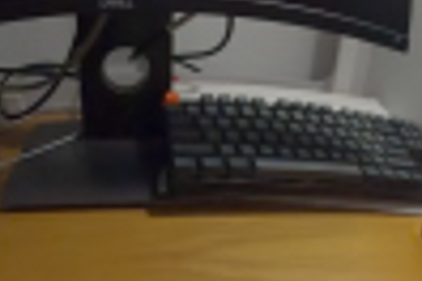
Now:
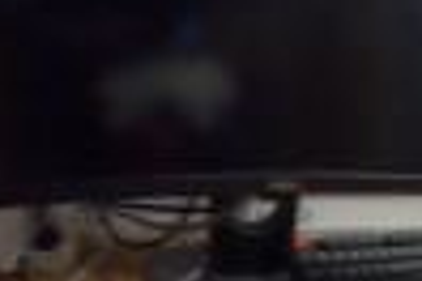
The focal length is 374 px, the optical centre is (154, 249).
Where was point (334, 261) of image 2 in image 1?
[205, 113]
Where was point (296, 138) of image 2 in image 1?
out of view
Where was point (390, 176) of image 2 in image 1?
[239, 1]
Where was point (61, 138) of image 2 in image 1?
out of view
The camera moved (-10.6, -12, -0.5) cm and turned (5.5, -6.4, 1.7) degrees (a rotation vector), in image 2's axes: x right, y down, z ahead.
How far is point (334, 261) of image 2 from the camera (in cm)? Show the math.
Match in image 1: (205, 113)
Lens distortion: too large to triangulate
Depth by eye ≈ 37.3 cm
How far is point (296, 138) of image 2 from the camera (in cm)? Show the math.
Match in image 1: out of view, so can't triangulate
Depth by eye ≈ 25.3 cm
